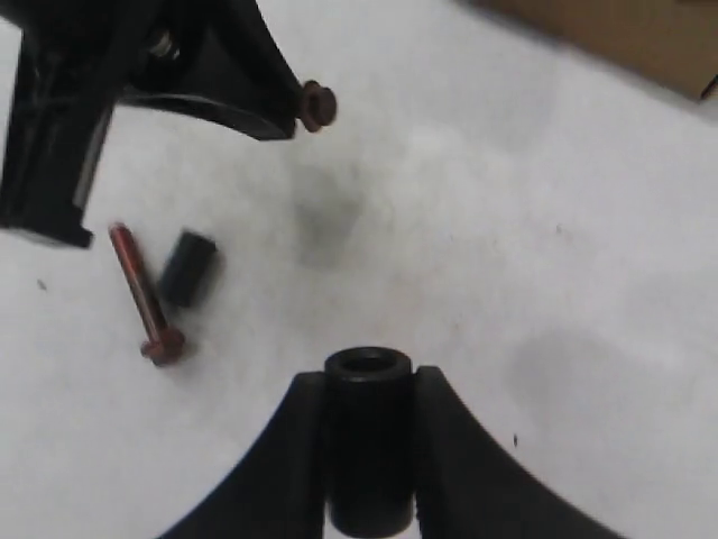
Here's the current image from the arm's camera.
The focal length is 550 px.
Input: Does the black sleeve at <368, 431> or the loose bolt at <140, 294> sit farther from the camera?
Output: The loose bolt.
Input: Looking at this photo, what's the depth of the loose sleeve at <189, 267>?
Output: 23.2cm.
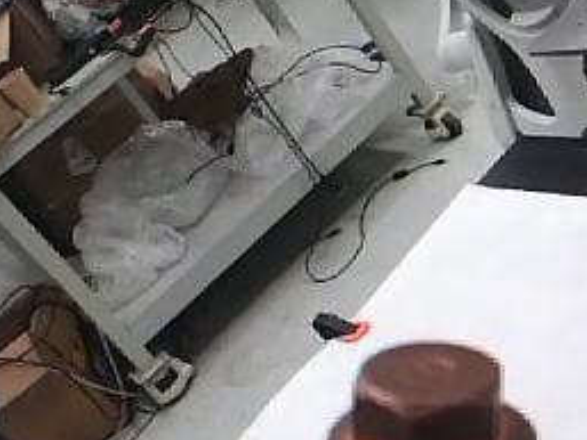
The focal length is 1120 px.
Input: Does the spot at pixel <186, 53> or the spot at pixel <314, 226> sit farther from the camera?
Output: The spot at pixel <186, 53>.
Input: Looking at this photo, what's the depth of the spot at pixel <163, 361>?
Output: 245.0cm.
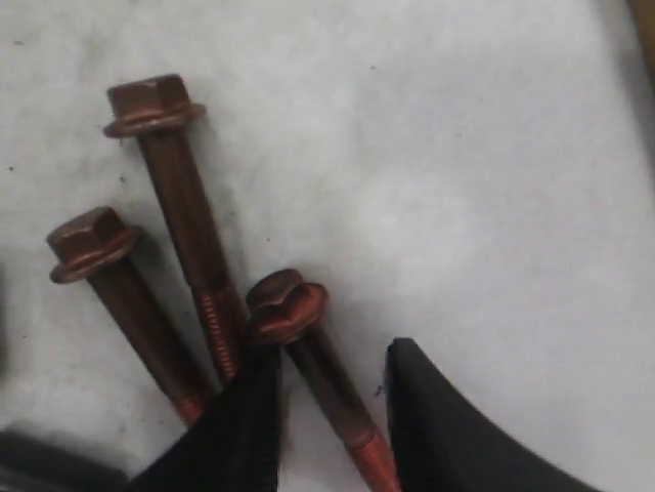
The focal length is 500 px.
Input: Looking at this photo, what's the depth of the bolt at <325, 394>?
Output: 11.2cm.
